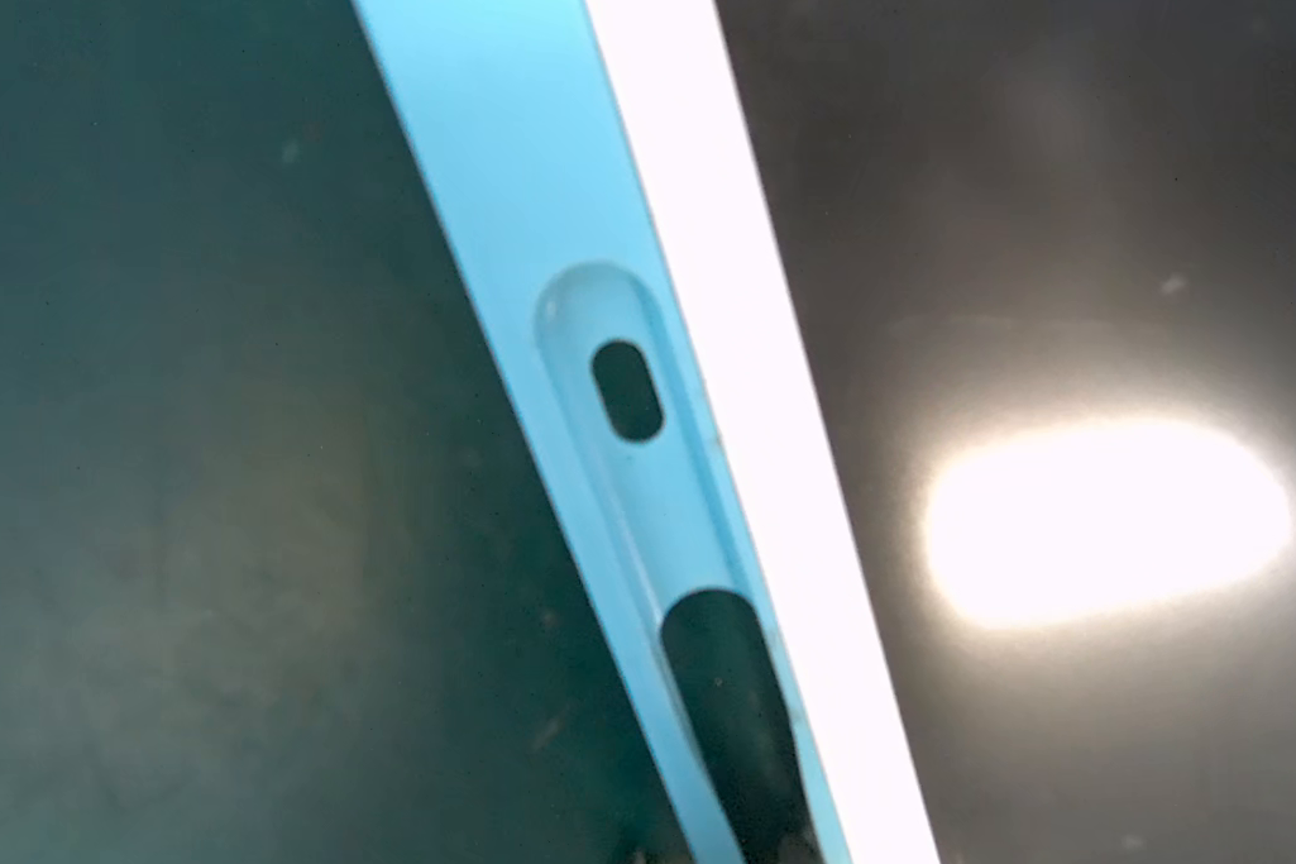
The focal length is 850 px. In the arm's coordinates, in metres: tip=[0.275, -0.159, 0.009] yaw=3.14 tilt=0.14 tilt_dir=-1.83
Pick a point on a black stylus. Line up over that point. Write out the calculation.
Black stylus: pixel (713, 659)
Spot straight below the gripper: (715, 844)
Offset right in the picture ≈ 0.000 m
Offset up in the picture ≈ 0.026 m
Picture right, in the arm's axes = (cos(yaw), sin(yaw)) = (cos(3.14), sin(3.14)) = (-1.000, 0.002)
Picture up, in the arm's axes = (-sin(yaw), cos(yaw)) = (-0.002, -1.000)
Move = offset right × picture right + offset up × picture up = 0.000 × (-1.000, 0.002) + 0.026 × (-0.002, -1.000) = (0.000, -0.026) m
New position = tip + move = (0.275, -0.159) + (0.000, -0.026) = (0.275, -0.185) m
Length of the move = √(0.000² + (-0.026)²) = 0.026 m
Lined up before moving (within 0.02 m)? 0.026 ≥ 0.02, so no
